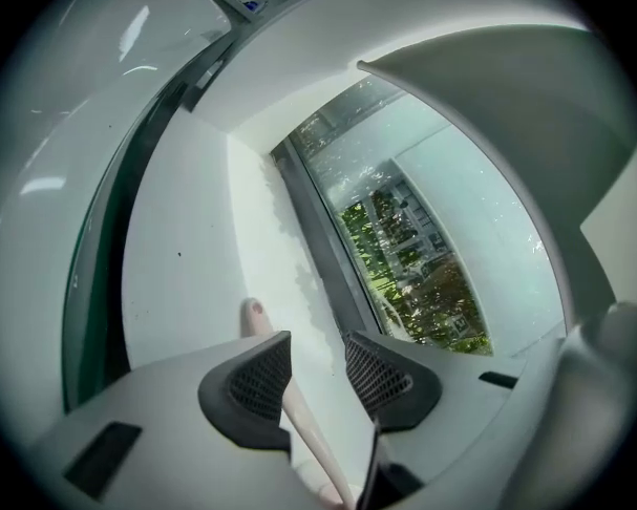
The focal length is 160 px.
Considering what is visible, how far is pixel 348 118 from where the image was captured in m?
0.546

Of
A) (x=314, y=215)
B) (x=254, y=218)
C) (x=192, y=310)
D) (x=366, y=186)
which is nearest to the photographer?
(x=192, y=310)

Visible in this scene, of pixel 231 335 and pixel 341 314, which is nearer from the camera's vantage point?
pixel 231 335

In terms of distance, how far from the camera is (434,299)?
425 millimetres

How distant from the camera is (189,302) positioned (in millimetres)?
108

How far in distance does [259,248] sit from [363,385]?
0.635 feet

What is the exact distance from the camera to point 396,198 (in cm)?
51.2

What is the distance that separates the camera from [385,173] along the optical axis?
507 millimetres

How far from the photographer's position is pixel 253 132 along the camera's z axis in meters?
0.297

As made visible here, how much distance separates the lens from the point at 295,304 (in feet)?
0.711

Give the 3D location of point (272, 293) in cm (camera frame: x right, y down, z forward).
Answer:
(-5.8, 4.8, 19.2)

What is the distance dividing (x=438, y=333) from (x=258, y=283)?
554mm

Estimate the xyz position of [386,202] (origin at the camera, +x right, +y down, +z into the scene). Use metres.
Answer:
(0.249, -0.194, 0.537)

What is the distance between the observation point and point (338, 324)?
0.276 meters

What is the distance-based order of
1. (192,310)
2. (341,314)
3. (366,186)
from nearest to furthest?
(192,310), (341,314), (366,186)

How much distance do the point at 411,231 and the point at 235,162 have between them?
52.7 cm

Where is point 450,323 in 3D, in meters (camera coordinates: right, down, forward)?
(0.415, 0.217, 0.390)

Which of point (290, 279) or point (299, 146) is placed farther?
point (299, 146)

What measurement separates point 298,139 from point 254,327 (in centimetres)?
75.4

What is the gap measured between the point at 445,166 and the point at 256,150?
1.925 feet

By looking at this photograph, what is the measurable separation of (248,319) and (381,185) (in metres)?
0.589

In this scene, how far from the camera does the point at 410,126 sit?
45.8 cm
